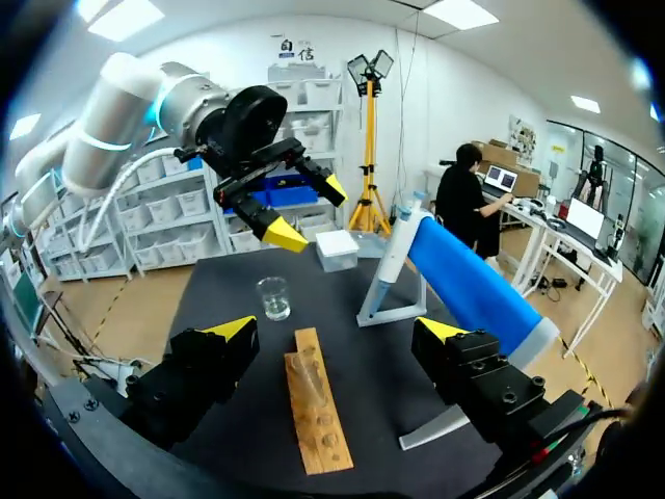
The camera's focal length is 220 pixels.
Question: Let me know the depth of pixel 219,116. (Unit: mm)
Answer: 189mm

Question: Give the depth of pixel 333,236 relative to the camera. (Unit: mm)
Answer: 684mm

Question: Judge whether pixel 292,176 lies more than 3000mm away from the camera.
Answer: Nope

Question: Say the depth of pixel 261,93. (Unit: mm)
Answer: 162mm

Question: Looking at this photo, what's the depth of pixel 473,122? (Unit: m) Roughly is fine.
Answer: 2.45m

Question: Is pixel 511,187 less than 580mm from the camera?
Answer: Nope

